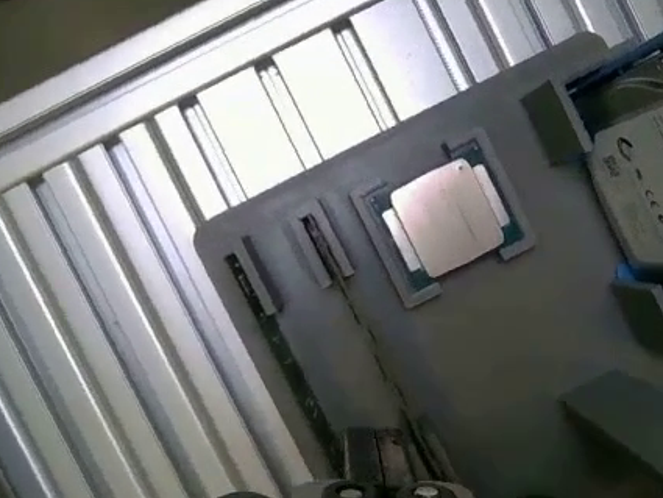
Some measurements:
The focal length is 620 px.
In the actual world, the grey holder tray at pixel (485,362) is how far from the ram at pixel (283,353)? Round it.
They're about 9cm apart.
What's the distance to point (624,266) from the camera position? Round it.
It's about 28cm away.
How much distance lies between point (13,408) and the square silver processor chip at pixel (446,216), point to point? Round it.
22cm or so.
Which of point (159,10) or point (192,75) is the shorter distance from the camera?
That would be point (192,75).
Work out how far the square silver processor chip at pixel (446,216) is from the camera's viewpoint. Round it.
Roughly 26cm.
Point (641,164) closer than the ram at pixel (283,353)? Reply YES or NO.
YES.
